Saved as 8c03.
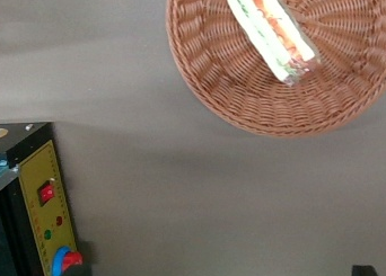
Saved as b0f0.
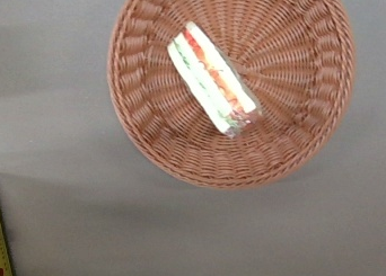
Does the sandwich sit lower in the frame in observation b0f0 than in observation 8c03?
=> yes
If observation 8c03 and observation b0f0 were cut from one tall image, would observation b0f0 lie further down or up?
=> up
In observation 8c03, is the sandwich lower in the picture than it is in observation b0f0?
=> no
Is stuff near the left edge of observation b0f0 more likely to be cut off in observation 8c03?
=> no
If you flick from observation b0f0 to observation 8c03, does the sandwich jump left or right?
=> right
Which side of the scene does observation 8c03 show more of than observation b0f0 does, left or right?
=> left
